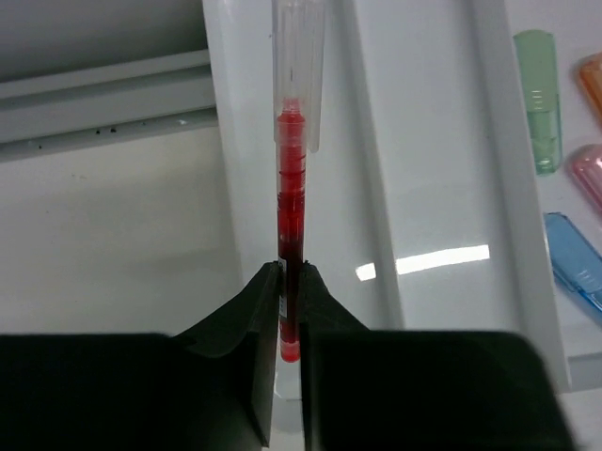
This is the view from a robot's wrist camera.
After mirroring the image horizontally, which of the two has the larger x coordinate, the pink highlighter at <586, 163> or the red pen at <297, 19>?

The red pen.

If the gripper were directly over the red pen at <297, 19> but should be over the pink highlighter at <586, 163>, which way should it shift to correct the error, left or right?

Right.

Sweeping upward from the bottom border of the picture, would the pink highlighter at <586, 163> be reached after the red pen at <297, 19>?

No.

